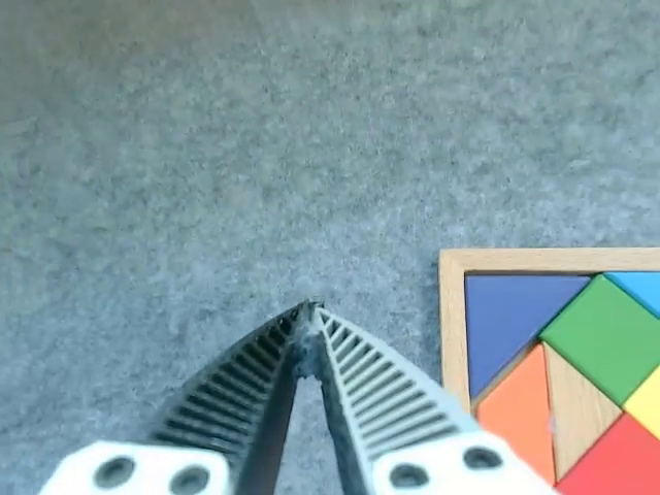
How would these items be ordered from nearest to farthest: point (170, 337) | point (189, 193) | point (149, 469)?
point (149, 469) < point (170, 337) < point (189, 193)

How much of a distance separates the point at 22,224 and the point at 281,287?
14.8cm

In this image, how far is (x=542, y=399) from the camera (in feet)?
0.587

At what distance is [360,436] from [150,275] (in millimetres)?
174

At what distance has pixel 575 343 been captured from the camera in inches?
7.24

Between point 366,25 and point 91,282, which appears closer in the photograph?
point 91,282

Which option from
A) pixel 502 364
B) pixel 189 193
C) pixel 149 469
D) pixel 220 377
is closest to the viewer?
pixel 149 469

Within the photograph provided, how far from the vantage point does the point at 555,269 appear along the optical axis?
0.196 m

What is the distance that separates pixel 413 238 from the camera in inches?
8.63

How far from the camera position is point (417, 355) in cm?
19.9

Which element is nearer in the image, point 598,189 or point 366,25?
point 598,189

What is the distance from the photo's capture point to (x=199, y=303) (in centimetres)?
22.0

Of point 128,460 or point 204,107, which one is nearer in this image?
point 128,460

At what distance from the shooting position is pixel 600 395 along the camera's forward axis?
0.177 metres

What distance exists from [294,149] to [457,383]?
0.140 meters

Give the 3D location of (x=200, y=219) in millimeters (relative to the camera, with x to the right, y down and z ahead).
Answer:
(-66, -14, 237)

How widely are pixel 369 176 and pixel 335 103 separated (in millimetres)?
49

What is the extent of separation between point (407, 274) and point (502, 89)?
0.370 feet

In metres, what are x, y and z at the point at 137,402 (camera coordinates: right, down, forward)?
(-0.085, 0.069, 0.207)

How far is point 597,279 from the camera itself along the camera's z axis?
193 millimetres

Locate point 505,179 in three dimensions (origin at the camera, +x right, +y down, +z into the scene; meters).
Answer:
(0.084, -0.032, 0.224)

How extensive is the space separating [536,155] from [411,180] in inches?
2.40

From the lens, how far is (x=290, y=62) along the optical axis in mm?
268
